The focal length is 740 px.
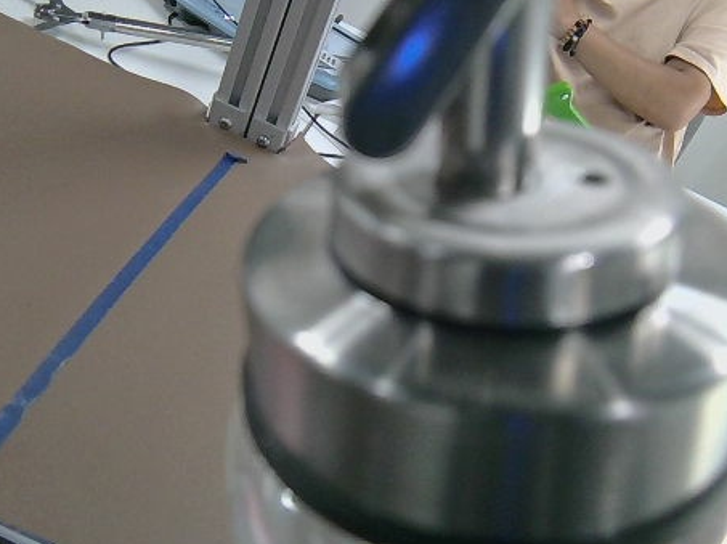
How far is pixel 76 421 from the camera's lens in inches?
13.60

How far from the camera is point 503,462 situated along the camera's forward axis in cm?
20.7

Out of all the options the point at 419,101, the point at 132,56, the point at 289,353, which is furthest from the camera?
the point at 132,56

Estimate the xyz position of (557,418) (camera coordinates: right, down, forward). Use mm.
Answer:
(57, 43, 214)

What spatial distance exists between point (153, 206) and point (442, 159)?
0.939 feet

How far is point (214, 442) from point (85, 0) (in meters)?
0.760

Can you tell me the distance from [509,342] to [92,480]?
20.6cm

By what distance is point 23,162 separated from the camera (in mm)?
476

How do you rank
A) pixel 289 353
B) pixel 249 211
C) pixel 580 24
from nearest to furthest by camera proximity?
pixel 289 353 < pixel 249 211 < pixel 580 24

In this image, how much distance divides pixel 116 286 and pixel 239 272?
0.262 ft

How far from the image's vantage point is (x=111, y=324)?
0.399 meters

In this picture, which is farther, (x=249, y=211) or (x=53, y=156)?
(x=249, y=211)

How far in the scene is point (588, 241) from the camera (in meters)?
0.240

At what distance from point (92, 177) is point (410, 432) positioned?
35.9cm

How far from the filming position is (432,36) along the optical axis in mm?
174

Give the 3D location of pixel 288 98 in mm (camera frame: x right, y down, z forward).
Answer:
(-58, -134, 578)

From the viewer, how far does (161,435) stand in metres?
0.357

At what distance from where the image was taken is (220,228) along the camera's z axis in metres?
0.503

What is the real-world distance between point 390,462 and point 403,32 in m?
0.115

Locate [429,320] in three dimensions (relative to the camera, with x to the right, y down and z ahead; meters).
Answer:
(0.020, 0.015, 0.227)

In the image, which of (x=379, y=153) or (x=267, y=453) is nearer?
(x=379, y=153)

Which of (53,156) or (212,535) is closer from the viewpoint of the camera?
(212,535)

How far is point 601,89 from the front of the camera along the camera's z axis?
53.29 inches
